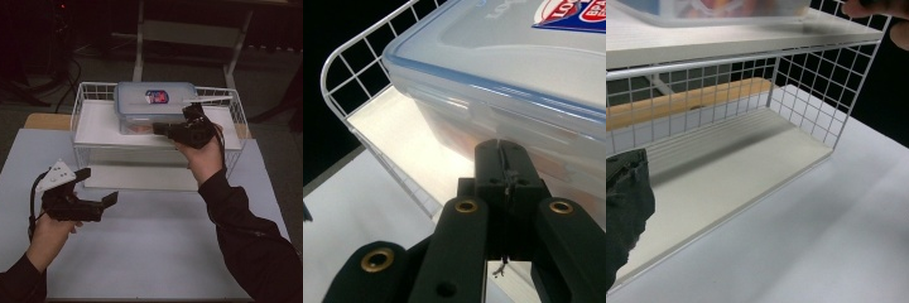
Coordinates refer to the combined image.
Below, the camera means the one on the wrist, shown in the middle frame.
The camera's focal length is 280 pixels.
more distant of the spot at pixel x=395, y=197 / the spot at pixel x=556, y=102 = spot at pixel x=395, y=197
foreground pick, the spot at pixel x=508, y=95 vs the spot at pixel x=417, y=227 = spot at pixel x=508, y=95
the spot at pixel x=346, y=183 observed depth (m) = 0.50
